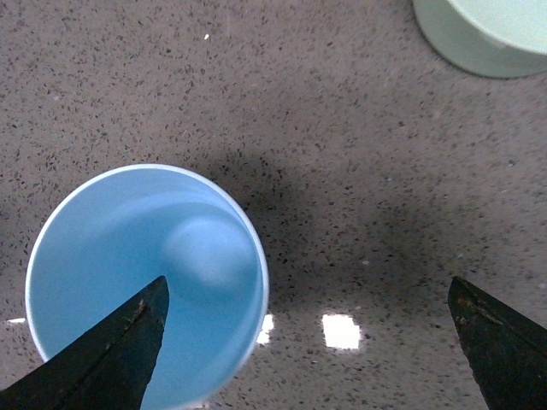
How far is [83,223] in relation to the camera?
118 millimetres

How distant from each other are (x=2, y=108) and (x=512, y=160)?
289 mm

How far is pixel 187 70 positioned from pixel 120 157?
0.063 meters

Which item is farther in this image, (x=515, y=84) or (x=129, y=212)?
(x=515, y=84)

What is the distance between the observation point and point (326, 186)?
0.185m

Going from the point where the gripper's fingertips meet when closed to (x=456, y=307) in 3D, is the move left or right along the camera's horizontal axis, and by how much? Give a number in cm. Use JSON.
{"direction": "right", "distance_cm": 4.4}

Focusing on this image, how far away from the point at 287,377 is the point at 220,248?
0.076 m

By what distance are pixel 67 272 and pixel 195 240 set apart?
0.242 feet

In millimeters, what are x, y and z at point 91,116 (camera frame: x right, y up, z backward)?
(-105, 53, -193)

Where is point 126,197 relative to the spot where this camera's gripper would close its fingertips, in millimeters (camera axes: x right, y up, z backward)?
(-62, 27, -24)

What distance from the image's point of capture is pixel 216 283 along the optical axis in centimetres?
18.1

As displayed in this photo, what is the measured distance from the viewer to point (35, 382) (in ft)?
0.200

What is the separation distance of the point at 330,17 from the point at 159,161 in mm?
127

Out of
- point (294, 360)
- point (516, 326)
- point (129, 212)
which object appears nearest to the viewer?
point (516, 326)

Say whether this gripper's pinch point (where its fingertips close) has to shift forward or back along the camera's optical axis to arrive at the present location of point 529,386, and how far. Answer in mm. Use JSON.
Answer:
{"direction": "back", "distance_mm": 28}

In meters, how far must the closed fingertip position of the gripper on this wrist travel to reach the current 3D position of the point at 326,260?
0.083

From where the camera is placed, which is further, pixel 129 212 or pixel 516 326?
pixel 129 212

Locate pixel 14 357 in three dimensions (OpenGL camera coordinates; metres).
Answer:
(-0.141, -0.080, -0.182)

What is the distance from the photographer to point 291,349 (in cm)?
17.8

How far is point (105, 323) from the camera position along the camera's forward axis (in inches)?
3.04

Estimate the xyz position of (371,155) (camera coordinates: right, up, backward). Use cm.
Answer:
(5.3, 2.9, -18.5)

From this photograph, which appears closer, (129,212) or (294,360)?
(129,212)

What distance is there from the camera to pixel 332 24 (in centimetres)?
19.3

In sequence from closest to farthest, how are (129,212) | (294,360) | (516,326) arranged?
(516,326)
(129,212)
(294,360)

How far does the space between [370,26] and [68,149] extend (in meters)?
0.185

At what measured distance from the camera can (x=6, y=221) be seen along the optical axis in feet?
0.622

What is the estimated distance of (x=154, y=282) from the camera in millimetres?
94
